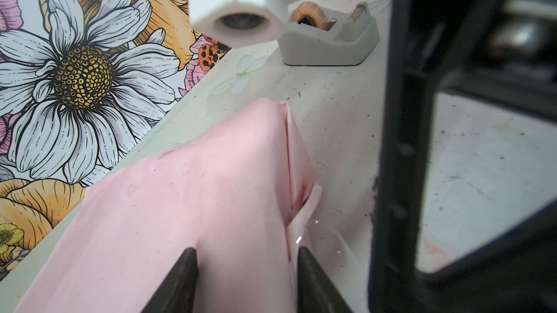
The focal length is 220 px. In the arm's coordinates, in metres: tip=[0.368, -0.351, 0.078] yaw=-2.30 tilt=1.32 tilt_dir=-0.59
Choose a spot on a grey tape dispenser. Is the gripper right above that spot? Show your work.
Grey tape dispenser: at (327, 40)
Going straight down, the gripper lands at: (245, 263)
Offset right in the picture: about 0.087 m
Offset up in the picture: about 0.217 m
Picture right, in the arm's axes = (cos(yaw), sin(yaw)) = (cos(-2.30), sin(-2.30)) = (-0.666, -0.746)
Picture up, in the arm's axes = (-sin(yaw), cos(yaw)) = (0.746, -0.666)
Move = offset right * picture right + offset up * picture up = 0.087 * (-0.666, -0.746) + 0.217 * (0.746, -0.666) = (0.104, -0.209) m
Target = tip + move = (0.368, -0.351) + (0.104, -0.209) = (0.472, -0.560) m
Length of the move = sqrt(0.104^2 + (-0.209)^2) = 0.233 m
Lined up (within 0.02 m)? 0.233 >= 0.02, so no
